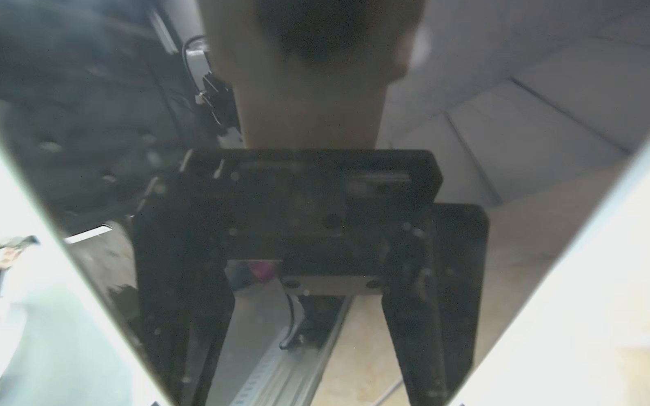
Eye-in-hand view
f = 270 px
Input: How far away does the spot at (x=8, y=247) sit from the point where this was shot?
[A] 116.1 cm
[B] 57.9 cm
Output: [B]
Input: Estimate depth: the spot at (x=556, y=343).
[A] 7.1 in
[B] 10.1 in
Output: [A]
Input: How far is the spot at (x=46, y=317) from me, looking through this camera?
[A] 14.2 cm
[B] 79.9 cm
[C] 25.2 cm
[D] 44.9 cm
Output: [D]
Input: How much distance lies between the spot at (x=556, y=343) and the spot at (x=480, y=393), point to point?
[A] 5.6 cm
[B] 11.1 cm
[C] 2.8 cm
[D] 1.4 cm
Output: [A]
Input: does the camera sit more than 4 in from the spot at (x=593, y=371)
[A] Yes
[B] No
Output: [A]
